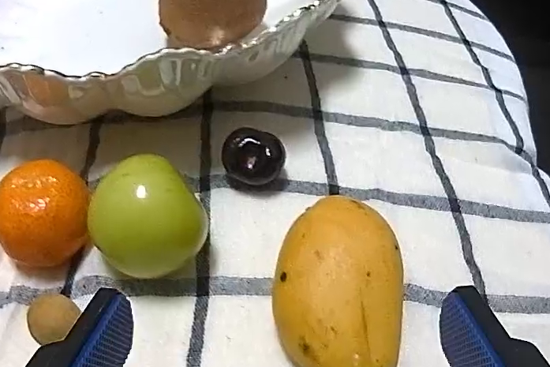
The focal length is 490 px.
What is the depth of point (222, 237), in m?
0.21
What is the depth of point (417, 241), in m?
0.22
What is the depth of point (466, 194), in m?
0.24
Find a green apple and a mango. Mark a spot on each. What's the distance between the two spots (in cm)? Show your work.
Green apple: pixel (148, 222), depth ≈ 17.0 cm
Mango: pixel (341, 271), depth ≈ 16.8 cm
Gap across the image ≈ 7.1 cm
Depth gap = 17.0 - 16.8 = 0.2 cm
Total distance = √(gap across the image² + depth gap²) = √(7.1² + 0.2²) = 7.1 cm
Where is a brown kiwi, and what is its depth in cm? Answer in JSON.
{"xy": [214, 1], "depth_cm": 25.7}
